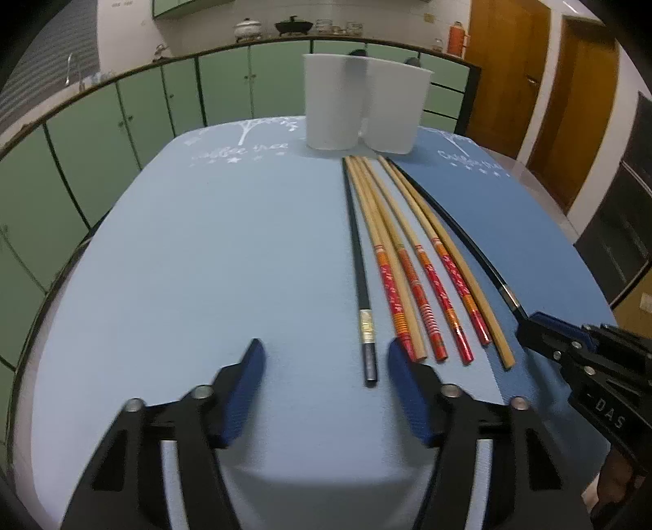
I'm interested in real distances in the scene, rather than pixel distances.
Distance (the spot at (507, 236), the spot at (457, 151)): 21.0 cm
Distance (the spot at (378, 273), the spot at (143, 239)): 19.8 cm
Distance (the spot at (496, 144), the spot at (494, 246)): 270.3 cm
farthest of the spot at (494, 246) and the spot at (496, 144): the spot at (496, 144)
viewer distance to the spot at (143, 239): 17.5 cm
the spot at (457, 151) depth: 32.6 cm
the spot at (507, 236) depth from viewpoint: 19.8 cm
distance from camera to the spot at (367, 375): 11.7 cm
